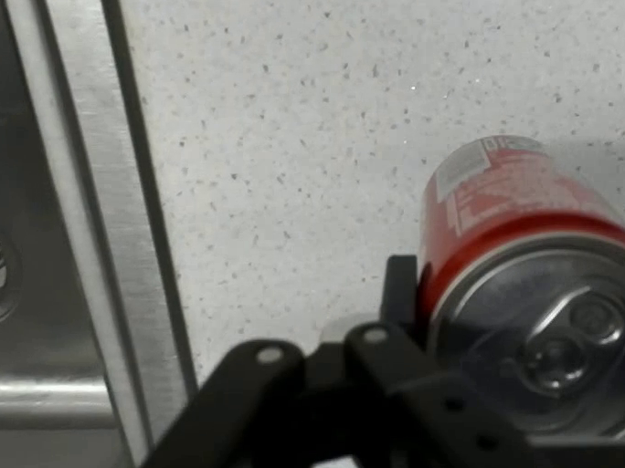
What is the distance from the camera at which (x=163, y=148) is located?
1.068ft

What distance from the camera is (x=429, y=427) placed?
0.296 feet

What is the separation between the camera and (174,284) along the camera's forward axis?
1.167 ft

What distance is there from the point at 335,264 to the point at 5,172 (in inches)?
10.62

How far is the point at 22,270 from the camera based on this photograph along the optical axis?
528 mm

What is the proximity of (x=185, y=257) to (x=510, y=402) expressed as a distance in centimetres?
23.1

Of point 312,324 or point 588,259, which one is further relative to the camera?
point 312,324

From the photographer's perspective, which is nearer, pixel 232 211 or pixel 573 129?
pixel 573 129

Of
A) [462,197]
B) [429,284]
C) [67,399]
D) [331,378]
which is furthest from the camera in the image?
[67,399]

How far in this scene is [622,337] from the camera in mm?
138

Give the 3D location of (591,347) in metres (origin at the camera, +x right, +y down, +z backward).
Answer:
(0.061, 0.025, -0.140)

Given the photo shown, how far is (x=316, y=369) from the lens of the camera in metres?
0.123

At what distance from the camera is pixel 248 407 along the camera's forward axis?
0.105 m

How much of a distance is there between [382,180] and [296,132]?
0.045m

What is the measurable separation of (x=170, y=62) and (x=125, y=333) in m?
0.149

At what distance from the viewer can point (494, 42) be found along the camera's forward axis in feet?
0.917

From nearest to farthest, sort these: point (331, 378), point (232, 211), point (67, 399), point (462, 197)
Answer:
point (331, 378)
point (462, 197)
point (232, 211)
point (67, 399)

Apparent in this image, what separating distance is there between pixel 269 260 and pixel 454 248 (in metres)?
0.201

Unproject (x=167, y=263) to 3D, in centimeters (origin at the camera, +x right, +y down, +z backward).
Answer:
(-7.1, 1.5, -35.0)

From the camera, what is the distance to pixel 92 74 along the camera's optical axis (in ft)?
1.020

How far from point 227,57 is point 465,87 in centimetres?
10.5

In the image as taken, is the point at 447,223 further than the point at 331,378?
Yes

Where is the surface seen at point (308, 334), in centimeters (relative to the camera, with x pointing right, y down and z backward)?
(-0.2, 5.3, -35.9)
